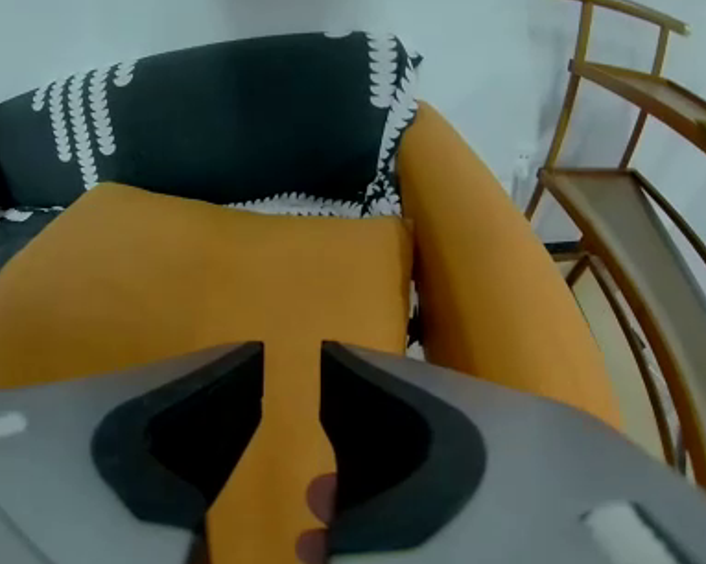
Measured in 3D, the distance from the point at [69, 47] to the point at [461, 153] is 736 mm.
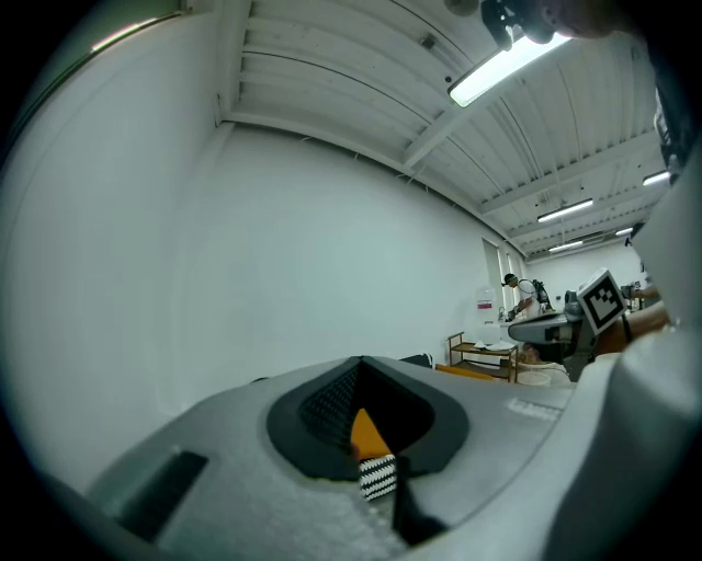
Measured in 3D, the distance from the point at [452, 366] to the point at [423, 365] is 480 mm.
